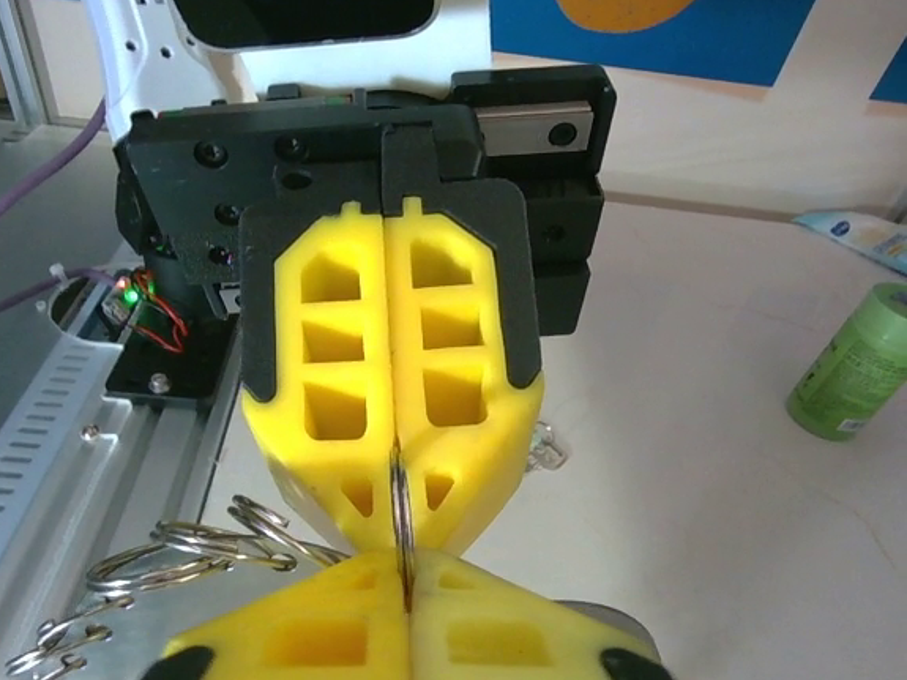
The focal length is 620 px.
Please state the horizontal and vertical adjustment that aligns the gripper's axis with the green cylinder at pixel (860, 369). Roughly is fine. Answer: 30 centimetres right / 12 centimetres down
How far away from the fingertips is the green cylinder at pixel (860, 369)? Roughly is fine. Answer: 43 centimetres
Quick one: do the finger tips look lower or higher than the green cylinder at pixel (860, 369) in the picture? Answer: lower
